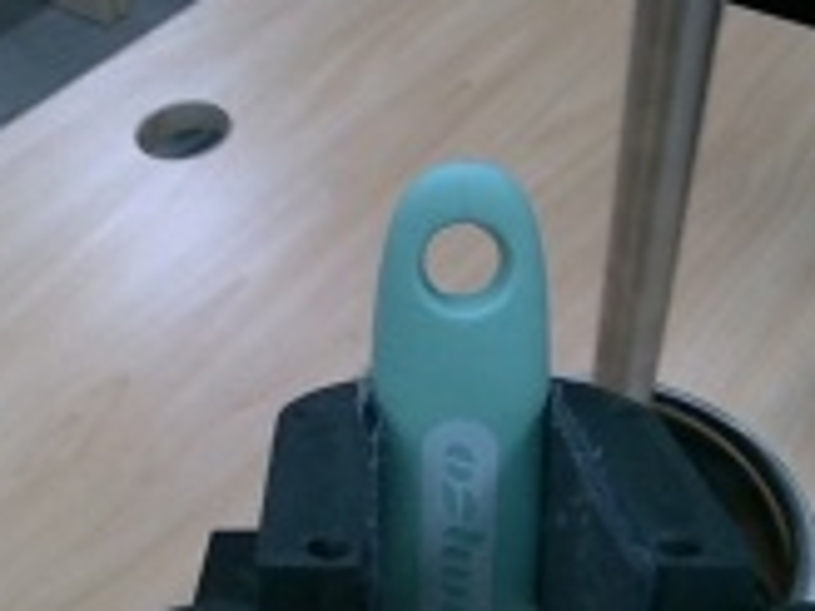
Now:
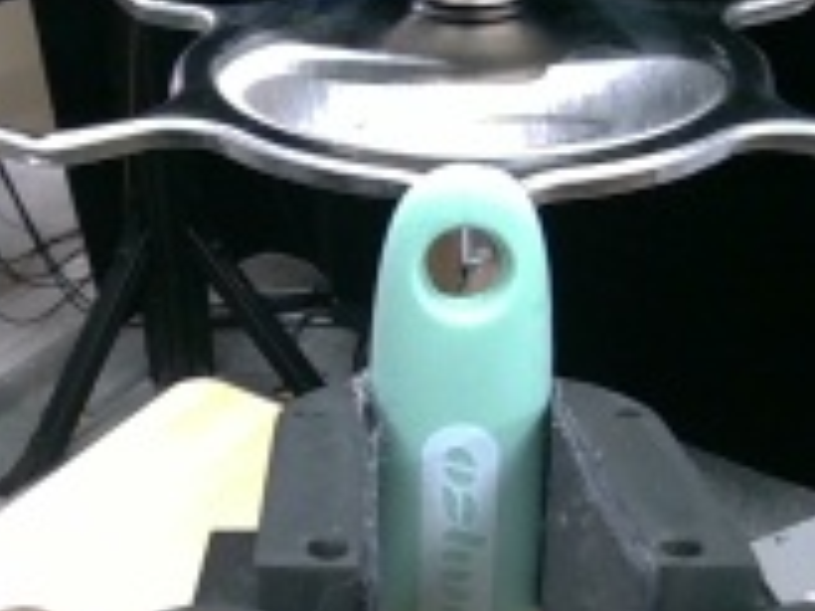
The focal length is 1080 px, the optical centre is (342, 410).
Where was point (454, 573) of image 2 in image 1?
moved
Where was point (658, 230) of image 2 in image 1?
out of view
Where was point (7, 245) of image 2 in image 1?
out of view
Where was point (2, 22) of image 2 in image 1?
out of view
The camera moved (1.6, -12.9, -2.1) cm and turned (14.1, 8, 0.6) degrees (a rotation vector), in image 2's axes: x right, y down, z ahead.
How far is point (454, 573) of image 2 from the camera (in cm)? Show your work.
In image 1: it moved, so can't triangulate
Depth by eye ≈ 11.3 cm
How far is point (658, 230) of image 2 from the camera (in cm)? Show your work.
In image 1: out of view, so can't triangulate
Depth by eye ≈ 133.4 cm
